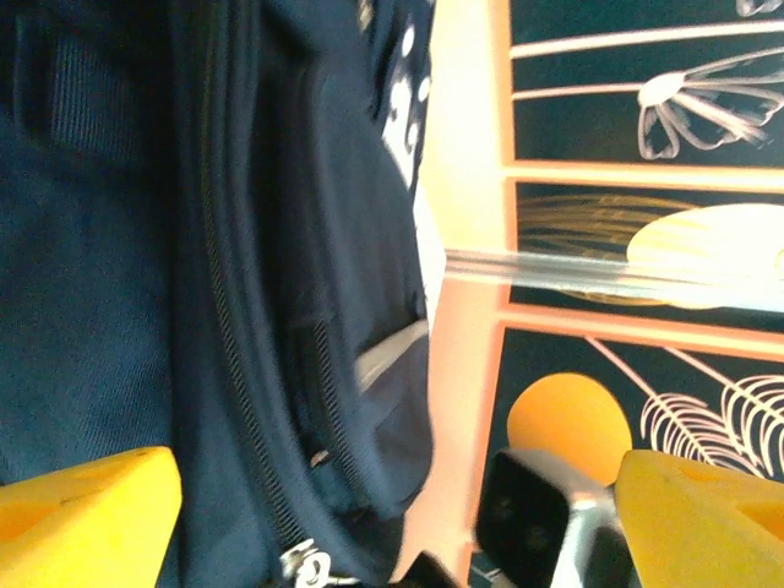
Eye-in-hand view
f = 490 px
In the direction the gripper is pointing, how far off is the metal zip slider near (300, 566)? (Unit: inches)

0.7 inches

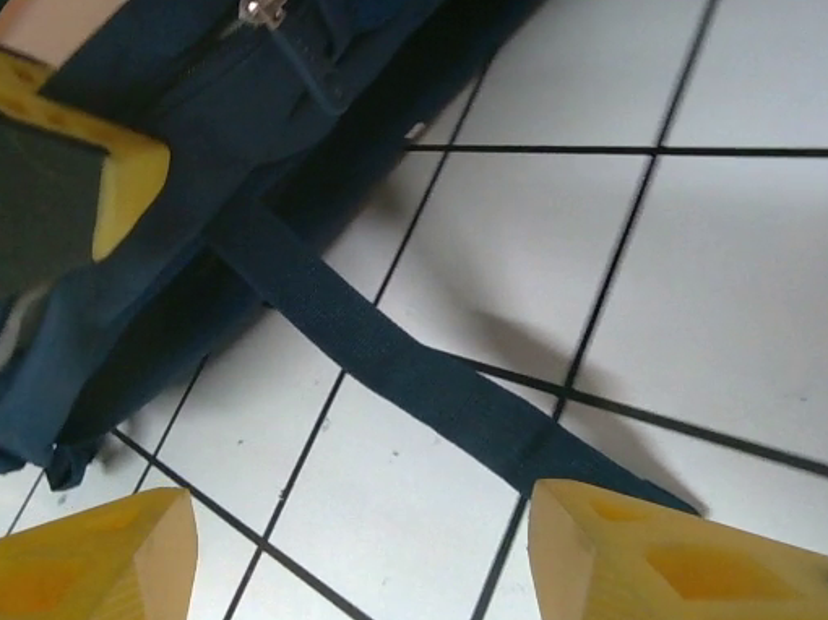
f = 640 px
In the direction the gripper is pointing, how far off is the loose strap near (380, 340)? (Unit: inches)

4.7 inches

